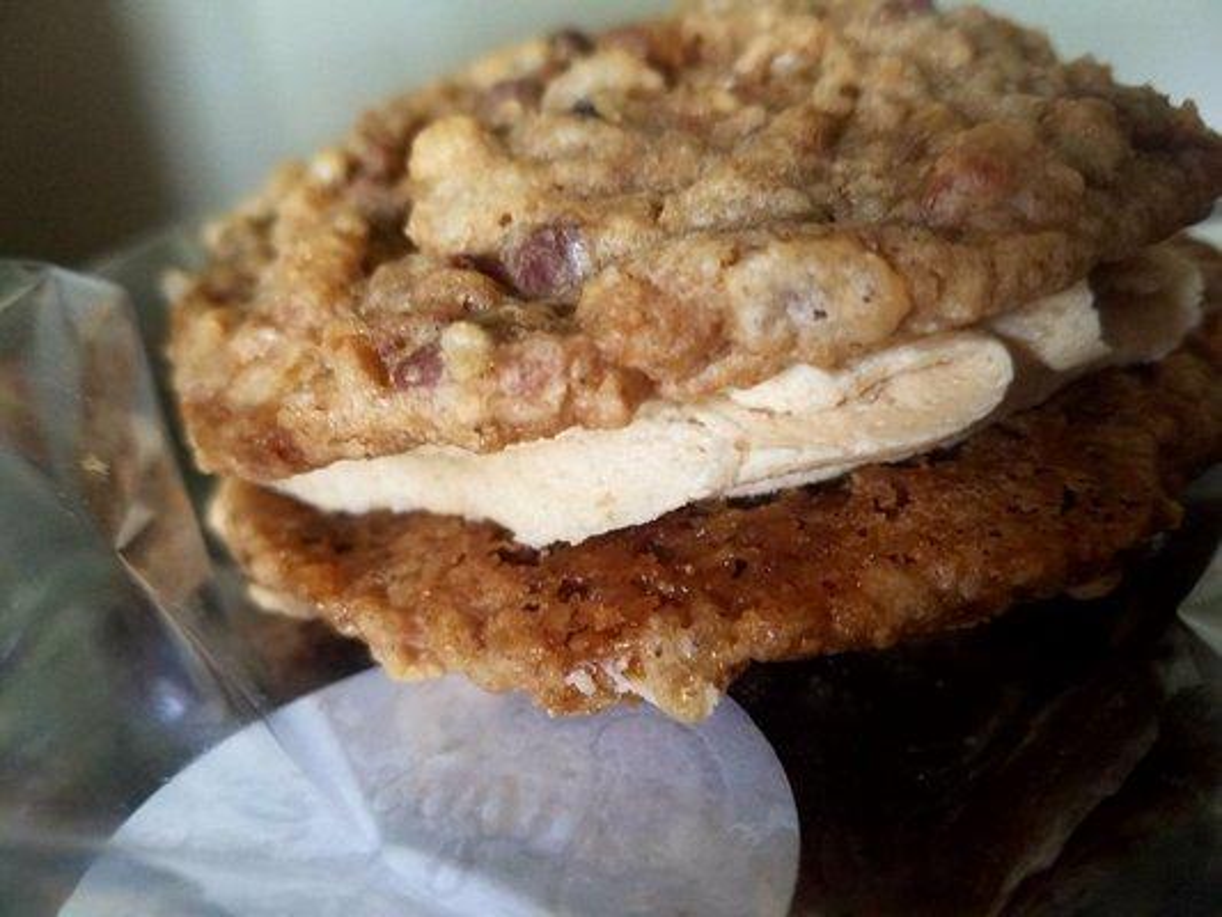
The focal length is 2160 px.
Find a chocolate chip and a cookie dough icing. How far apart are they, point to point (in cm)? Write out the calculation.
Chocolate chip: at (549, 262), depth ≈ 18.4 cm
Cookie dough icing: at (771, 425), depth ≈ 17.9 cm
Gap in the image plane ≈ 2.3 cm
Depth gap = 18.4 − 17.9 = 0.5 cm
Straight-line distance = √(gap in the image plane² + depth gap²) = √(2.3² + 0.5²) = 2.4 cm
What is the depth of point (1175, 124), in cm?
19.2
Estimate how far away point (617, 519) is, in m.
0.188
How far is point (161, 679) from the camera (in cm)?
20.7
